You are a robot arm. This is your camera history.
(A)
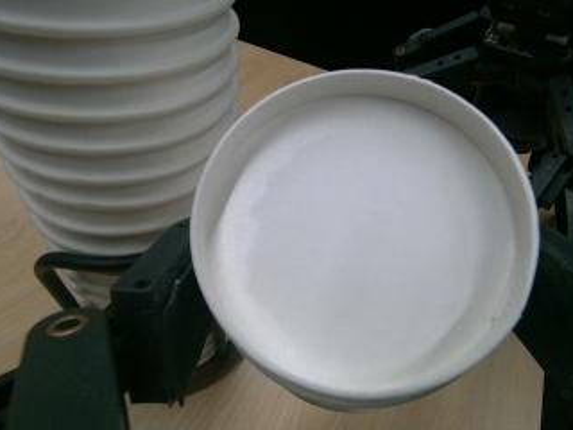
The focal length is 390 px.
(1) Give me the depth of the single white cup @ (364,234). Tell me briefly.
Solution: 8.0 centimetres.
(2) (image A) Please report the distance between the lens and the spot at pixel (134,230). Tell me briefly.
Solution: 14.7 centimetres from the camera.
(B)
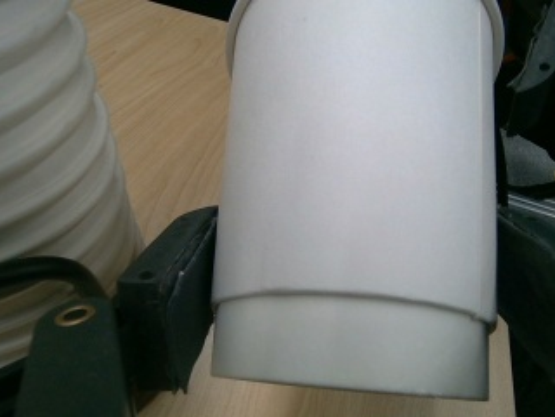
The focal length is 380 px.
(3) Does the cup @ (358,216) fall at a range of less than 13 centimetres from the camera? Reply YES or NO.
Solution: YES
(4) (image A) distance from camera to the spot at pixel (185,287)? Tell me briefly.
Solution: The camera is 7.9 centimetres from the spot at pixel (185,287).
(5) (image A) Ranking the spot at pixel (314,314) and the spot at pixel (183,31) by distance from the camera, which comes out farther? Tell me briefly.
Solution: It would be the spot at pixel (183,31).
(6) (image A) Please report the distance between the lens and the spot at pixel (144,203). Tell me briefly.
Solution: About 13.9 centimetres.
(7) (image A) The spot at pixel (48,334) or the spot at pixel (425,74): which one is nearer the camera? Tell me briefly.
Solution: It looks like the spot at pixel (48,334) is nearer.
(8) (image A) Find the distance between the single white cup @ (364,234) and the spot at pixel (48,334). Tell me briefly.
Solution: They're about 5.9 centimetres apart.
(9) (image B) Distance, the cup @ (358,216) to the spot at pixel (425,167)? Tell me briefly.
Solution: Around 1.5 centimetres, point to point.
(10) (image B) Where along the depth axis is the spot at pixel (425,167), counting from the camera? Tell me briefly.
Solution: Around 6.3 centimetres.
